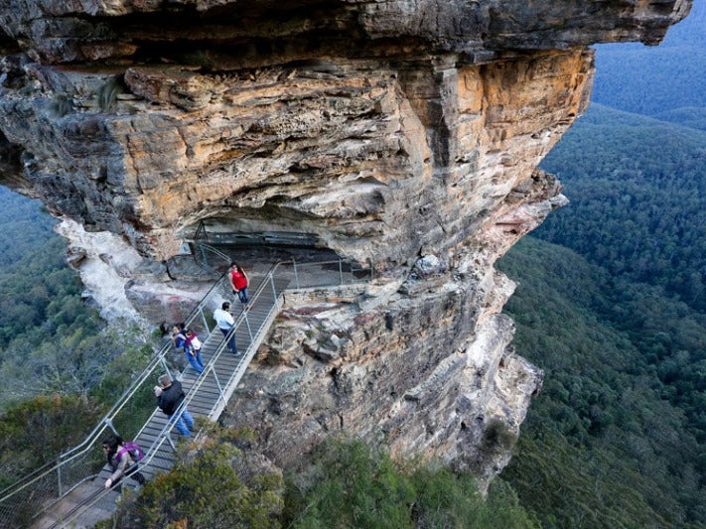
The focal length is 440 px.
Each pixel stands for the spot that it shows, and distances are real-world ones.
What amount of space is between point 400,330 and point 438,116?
5.83 meters

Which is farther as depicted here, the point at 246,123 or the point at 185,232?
the point at 185,232

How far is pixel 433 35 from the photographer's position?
9.26m

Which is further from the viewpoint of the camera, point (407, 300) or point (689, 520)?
point (689, 520)

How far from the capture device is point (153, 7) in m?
6.32

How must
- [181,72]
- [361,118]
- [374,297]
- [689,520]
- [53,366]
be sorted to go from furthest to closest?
[689,520]
[53,366]
[374,297]
[361,118]
[181,72]

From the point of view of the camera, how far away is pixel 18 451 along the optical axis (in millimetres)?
9421

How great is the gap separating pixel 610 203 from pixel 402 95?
70.8 metres

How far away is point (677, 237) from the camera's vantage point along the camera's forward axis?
61.3 meters

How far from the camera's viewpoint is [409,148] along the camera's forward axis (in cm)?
1115

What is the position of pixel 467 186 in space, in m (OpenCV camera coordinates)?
(3.37, -2.32, 13.15)

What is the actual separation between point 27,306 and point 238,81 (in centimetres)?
3660

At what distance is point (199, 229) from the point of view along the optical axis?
485 inches

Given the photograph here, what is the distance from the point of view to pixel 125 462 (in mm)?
7455

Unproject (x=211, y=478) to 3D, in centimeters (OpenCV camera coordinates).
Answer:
(-221, 335, 685)

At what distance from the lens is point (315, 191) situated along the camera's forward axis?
10.7m

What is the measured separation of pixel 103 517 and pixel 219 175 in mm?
6388

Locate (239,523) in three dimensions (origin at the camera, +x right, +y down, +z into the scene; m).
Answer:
(-1.76, 4.02, 6.81)

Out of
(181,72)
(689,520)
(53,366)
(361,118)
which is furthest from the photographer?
(689,520)

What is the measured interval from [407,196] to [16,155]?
11440mm

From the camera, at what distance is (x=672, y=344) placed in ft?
142

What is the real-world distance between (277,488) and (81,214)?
7367 mm
